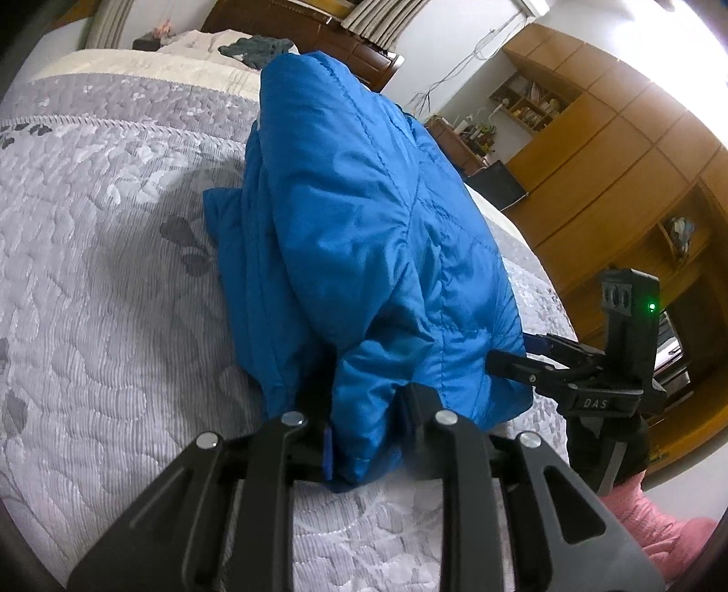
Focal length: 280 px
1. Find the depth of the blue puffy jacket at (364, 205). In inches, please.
Roughly 4.1 in.
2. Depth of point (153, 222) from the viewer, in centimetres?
Roughly 13.5 cm.
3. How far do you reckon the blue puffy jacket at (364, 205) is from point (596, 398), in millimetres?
Roughly 161 mm.
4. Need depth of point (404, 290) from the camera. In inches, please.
Roughly 4.0 in.
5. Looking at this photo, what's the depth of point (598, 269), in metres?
Roughly 1.305 m.
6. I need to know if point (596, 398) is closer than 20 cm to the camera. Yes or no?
Yes.
